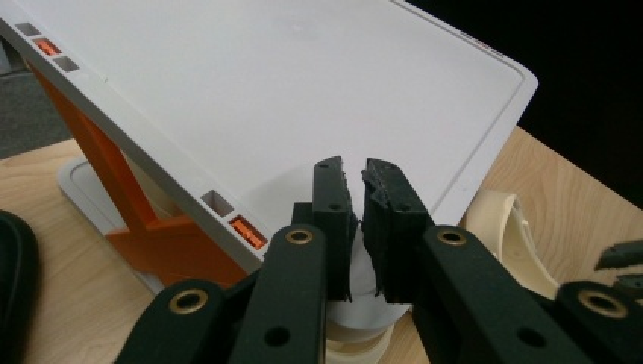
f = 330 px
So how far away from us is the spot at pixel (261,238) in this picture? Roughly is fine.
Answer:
10cm
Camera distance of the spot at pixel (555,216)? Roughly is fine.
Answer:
41cm
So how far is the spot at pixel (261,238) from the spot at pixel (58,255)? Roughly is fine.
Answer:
23cm
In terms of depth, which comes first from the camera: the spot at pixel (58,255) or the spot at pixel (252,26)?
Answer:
the spot at pixel (252,26)
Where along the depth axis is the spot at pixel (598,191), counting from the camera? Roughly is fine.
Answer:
47cm
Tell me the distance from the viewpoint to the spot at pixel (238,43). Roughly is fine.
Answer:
16cm
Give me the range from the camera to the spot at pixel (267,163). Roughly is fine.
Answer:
12cm
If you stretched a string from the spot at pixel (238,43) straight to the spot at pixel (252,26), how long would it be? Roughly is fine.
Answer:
2cm
